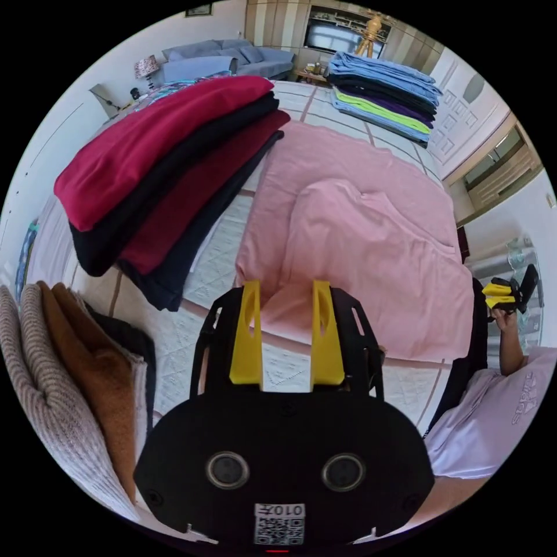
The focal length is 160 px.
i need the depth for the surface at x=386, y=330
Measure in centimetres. 20.8
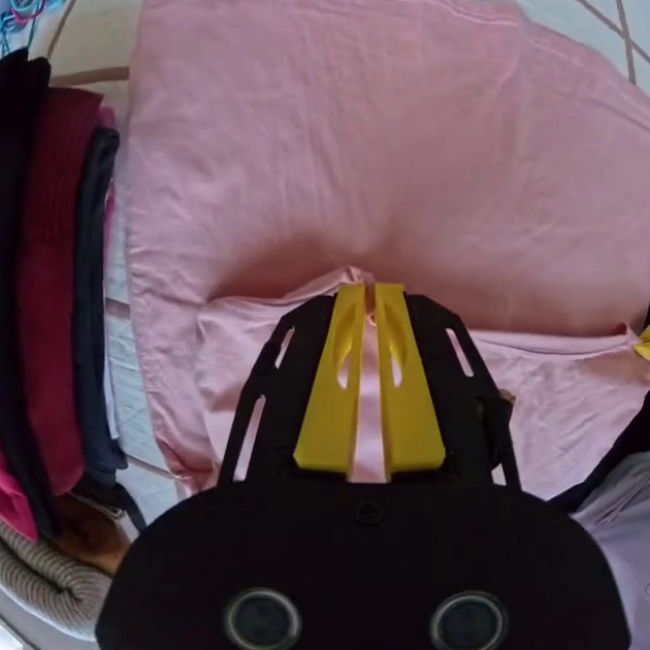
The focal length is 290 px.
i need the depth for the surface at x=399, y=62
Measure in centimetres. 14.2
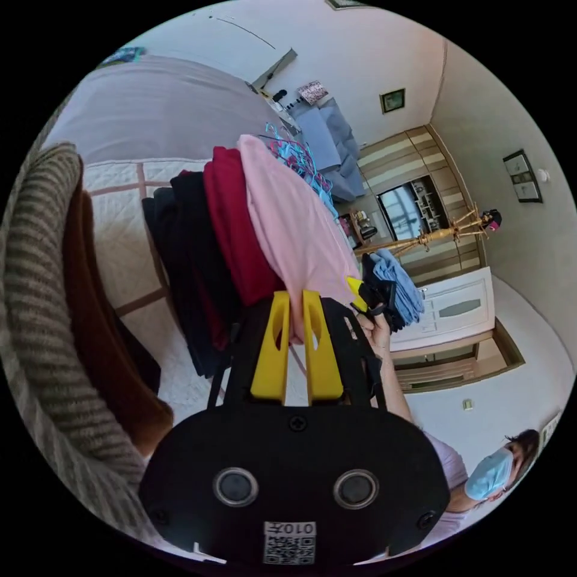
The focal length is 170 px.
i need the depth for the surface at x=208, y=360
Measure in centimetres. 20.4
